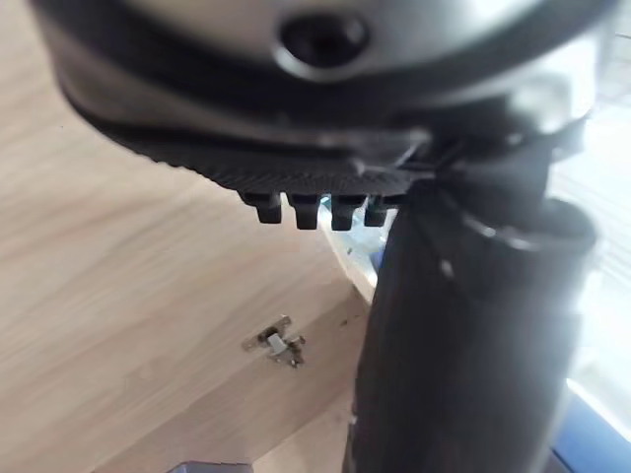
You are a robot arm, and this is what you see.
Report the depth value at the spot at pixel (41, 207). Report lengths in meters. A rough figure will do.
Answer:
0.19
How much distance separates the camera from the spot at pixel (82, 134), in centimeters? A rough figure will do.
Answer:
18
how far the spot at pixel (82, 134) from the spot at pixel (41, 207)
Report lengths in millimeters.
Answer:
57
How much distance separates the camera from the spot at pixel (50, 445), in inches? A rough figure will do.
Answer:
12
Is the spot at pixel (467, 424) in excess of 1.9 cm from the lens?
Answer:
Yes
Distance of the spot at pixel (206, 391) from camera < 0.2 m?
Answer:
No
